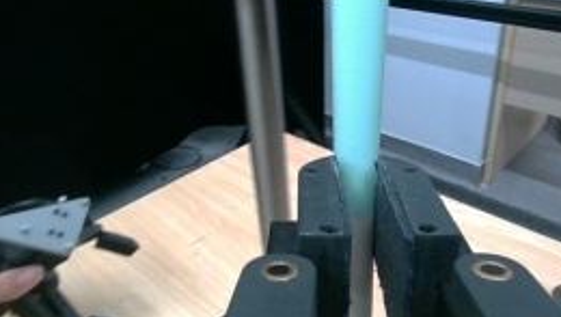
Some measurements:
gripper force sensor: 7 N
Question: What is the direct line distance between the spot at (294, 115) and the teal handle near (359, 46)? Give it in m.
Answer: 1.69 m

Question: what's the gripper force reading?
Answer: The gripper force reads 7 N.

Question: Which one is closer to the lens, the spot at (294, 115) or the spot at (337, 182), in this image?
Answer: the spot at (337, 182)

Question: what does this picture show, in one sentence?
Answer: Black gripper jaws holding a vertical teal rod over a light wood surface, with a blurry pole behind it.

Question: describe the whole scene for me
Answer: A black two-jaw gripper is closed around an upright light teal rod above a light wood surface. A blurry grey-brown pole stands just behind it, and at the left edge fingertips are next to a grey and black mechanical part. The background is black on the left, with pale panels and a wooden edge on the right.

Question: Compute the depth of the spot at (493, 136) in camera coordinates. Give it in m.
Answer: 1.56 m

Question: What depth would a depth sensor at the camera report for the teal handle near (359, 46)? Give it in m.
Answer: 0.09 m

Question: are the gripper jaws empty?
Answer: No, they're holding something.

